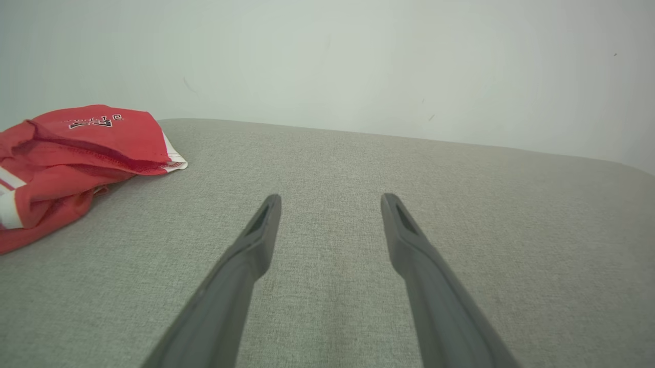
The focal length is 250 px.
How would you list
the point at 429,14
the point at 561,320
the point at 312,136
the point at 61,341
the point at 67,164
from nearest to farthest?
the point at 61,341 < the point at 561,320 < the point at 67,164 < the point at 312,136 < the point at 429,14

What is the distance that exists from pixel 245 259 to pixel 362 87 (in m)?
0.586

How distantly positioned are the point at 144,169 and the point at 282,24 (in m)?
0.429

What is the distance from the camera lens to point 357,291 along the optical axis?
190mm

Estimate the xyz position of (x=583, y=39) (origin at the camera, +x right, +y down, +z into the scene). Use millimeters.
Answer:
(564, -349, 513)

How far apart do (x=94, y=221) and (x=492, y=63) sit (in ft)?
2.456

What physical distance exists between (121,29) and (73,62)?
0.526 ft

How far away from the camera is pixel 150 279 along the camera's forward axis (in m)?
0.184

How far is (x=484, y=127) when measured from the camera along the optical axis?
628 millimetres

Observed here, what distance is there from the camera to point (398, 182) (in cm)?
30.5

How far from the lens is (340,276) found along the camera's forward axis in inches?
7.77

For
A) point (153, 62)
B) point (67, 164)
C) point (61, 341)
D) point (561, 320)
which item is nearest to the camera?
point (61, 341)

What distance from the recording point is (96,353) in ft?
0.484

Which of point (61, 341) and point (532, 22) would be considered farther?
point (532, 22)

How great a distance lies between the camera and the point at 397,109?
609mm

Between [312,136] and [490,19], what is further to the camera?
[490,19]

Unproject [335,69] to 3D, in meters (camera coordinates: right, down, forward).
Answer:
(0.015, -0.289, 0.563)

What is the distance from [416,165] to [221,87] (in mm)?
496

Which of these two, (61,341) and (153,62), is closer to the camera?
(61,341)

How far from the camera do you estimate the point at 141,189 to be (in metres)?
0.262

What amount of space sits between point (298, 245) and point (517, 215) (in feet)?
0.805

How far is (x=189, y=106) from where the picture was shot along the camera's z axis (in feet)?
2.002

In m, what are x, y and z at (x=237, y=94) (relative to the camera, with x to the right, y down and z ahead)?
(-0.221, -0.244, 0.595)
